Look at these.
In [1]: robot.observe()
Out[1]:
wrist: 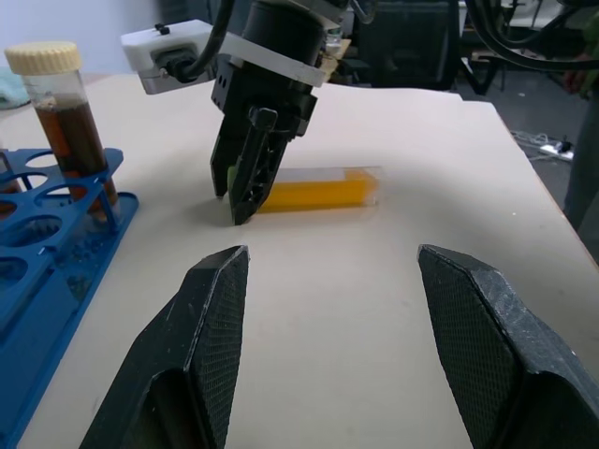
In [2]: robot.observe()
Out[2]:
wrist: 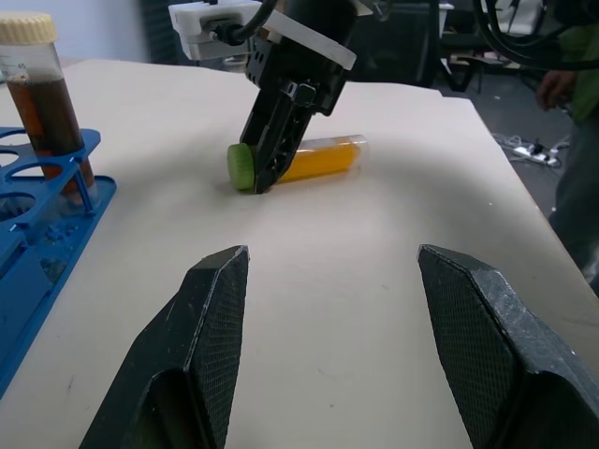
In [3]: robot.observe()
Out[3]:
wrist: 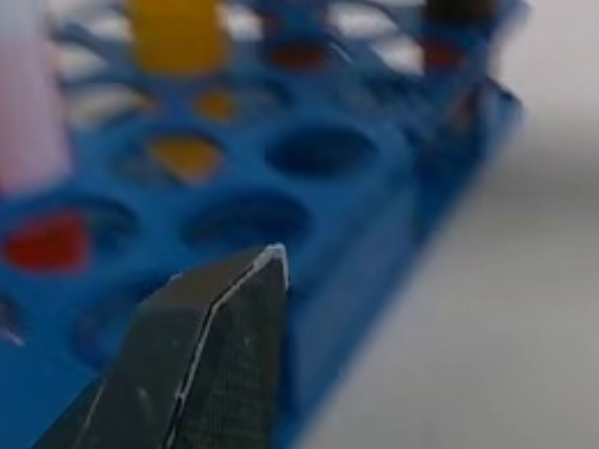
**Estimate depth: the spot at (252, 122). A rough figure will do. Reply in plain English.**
Close to 233mm.

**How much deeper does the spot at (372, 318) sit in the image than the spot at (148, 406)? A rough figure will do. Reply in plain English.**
155mm more distance.

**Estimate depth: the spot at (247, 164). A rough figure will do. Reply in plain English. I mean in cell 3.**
Depth: 215mm.

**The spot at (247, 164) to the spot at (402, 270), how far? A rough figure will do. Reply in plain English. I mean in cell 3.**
Close to 54mm.

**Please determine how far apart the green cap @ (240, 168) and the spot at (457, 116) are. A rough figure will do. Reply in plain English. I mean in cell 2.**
My estimate is 324mm.

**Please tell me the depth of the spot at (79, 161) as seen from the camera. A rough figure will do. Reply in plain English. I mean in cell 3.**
Close to 220mm.

